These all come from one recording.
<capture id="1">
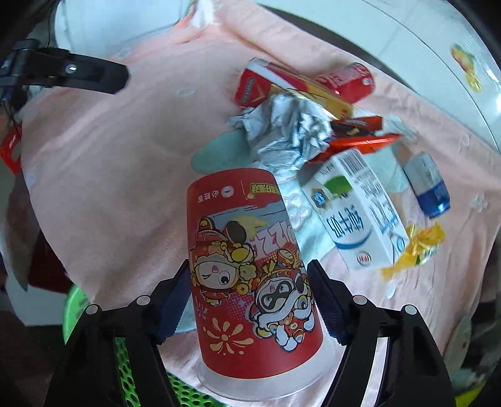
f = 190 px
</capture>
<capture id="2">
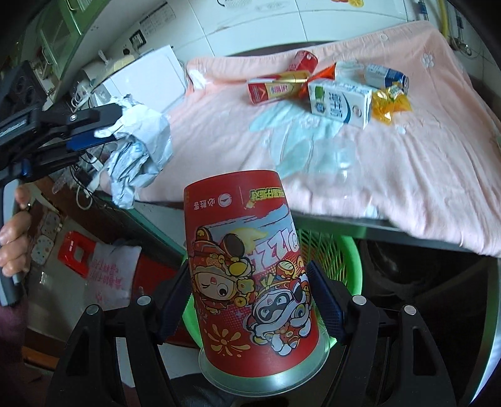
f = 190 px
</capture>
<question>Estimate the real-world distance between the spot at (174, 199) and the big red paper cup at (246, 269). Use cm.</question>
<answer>23.9</answer>
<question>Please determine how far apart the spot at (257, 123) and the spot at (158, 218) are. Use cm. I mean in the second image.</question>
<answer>44.6</answer>
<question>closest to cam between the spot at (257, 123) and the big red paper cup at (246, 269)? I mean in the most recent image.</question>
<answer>big red paper cup at (246, 269)</answer>
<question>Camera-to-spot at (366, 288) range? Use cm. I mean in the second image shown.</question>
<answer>57.9</answer>
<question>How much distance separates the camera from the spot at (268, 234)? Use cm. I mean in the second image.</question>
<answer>8.7</answer>
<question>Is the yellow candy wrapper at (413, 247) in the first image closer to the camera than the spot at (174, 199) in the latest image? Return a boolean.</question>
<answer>true</answer>
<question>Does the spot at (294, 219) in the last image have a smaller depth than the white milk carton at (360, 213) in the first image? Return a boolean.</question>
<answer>false</answer>
